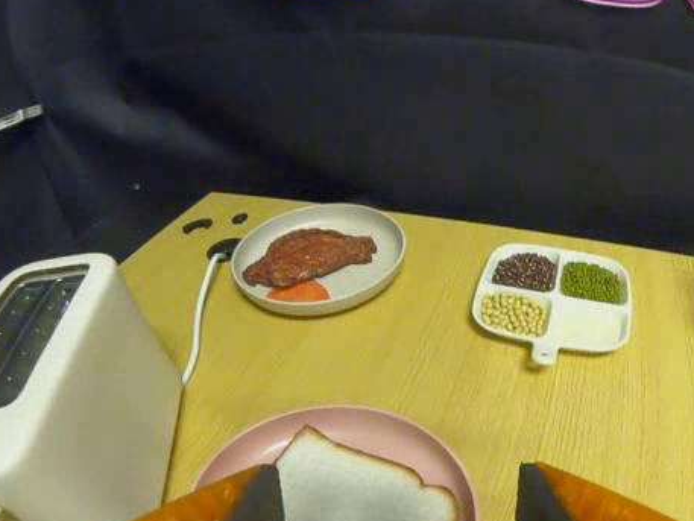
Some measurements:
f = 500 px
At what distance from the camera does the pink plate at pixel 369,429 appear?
about 36.6 centimeters
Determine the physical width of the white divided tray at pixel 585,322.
about 15.8 centimeters
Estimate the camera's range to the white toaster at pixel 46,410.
about 20.8 centimeters
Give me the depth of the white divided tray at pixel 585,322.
about 44.7 centimeters
